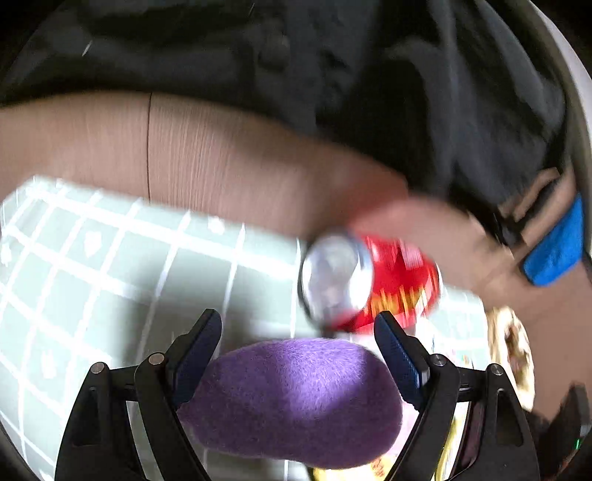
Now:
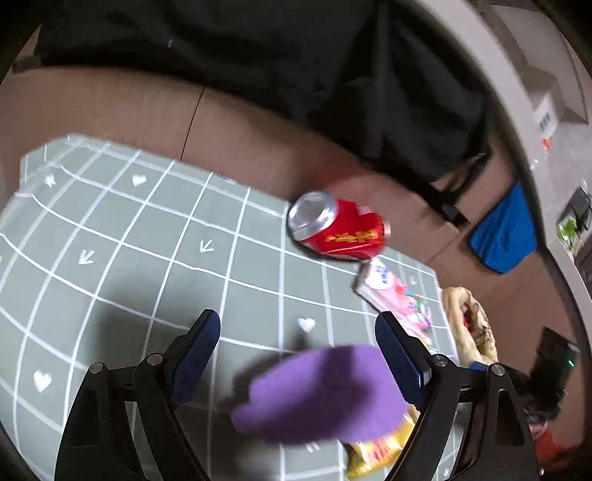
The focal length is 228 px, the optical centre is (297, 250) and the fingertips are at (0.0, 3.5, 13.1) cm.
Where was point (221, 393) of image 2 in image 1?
out of view
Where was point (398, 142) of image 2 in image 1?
[467, 162]
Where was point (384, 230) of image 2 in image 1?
[438, 284]
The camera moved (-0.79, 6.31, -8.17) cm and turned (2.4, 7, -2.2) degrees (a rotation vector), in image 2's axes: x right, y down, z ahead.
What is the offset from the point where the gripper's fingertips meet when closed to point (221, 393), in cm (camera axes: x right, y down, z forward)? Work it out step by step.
Match in image 1: out of view, so can't triangulate
Depth by eye ≈ 11.8 cm
Right of the camera ≈ -4.8 cm
Down from the camera ≈ 9.1 cm
Offset = (right, down, depth) - fingertips = (-4.8, 9.1, 11.8) - (0.0, 3.5, 13.1) = (-4.8, 5.6, -1.3) cm
Between the fingers? no
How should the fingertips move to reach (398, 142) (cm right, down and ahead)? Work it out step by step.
Match in image 1: (467, 162)
Lens distortion: too large to triangulate
Depth by eye ≈ 20.9 cm
Right of the camera ≈ 11.0 cm
Down from the camera ≈ -11.7 cm
Offset = (right, down, depth) - fingertips = (11.0, -11.7, 20.9) - (0.0, 3.5, 13.1) = (11.0, -15.2, 7.8) cm
Between the fingers? no
